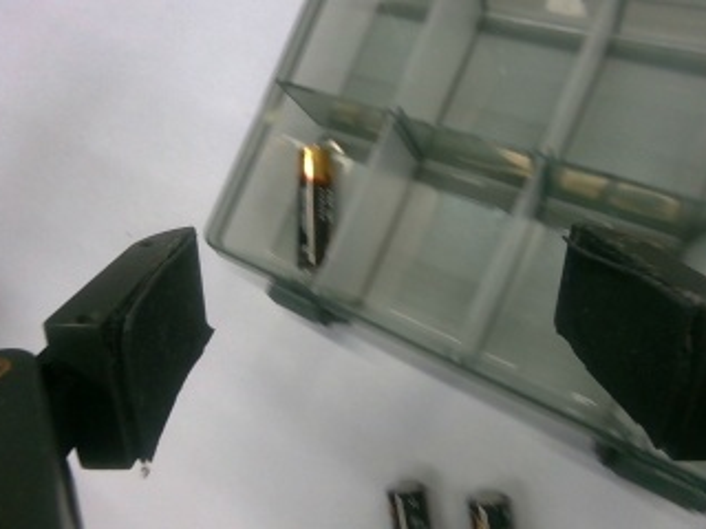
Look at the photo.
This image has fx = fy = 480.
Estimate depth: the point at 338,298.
16.6cm
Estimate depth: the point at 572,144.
17.3cm
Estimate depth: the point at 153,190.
23.9cm
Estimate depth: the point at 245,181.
17.4cm
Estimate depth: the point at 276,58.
22.5cm
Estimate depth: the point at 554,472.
15.9cm
